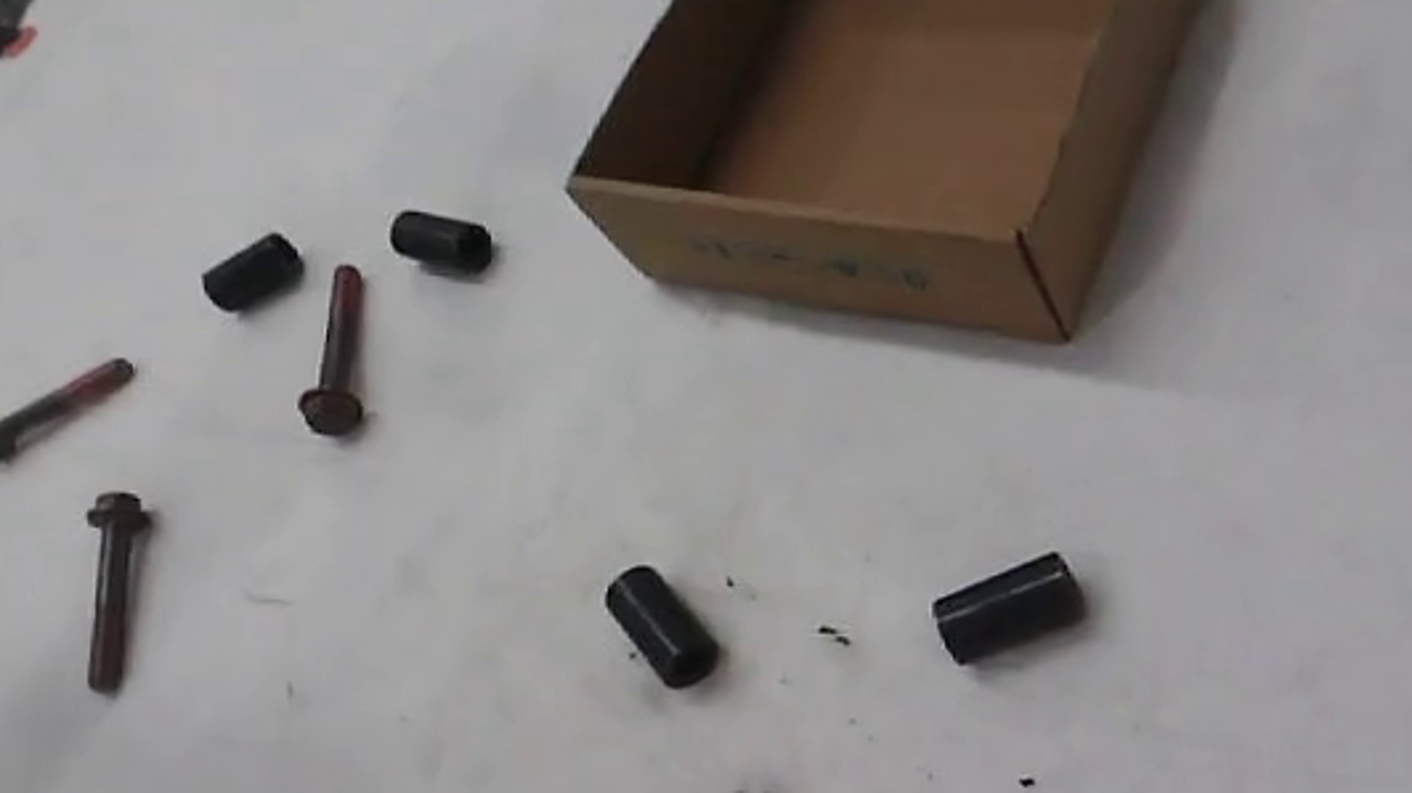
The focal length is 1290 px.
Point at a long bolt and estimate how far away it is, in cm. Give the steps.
Pixel: (123, 521)
Opposite edges: (119, 494), (119, 685)
Span in pixels = 685 - 494 = 191 px
True span ≈ 6.9 cm
Distance = focal length * true span / span in pixels = 1290 * 6.9 / 191 = 46.6 cm
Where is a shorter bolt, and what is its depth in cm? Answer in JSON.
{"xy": [327, 404], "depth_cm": 42.6}
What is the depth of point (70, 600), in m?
0.46
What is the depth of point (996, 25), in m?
0.38
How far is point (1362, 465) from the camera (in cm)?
29.4
